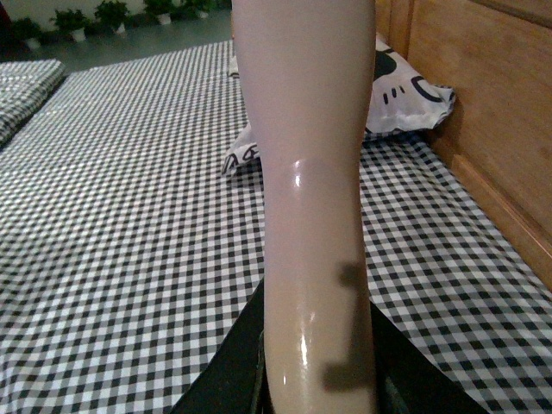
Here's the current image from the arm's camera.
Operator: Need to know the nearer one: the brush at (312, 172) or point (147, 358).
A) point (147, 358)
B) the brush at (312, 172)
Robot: B
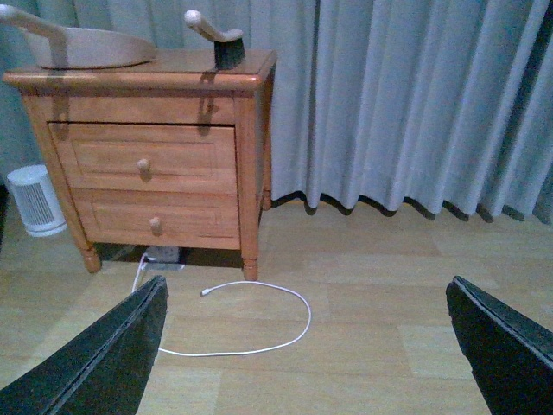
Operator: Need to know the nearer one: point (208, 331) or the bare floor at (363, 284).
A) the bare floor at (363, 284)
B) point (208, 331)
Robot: B
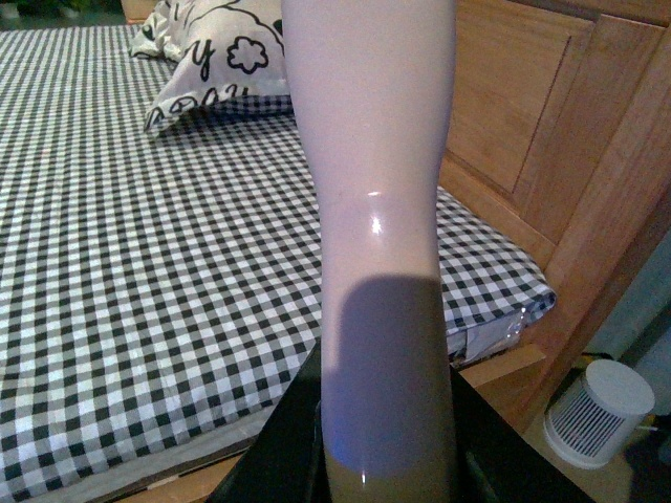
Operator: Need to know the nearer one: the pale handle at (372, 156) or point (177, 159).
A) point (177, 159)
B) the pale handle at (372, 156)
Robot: B
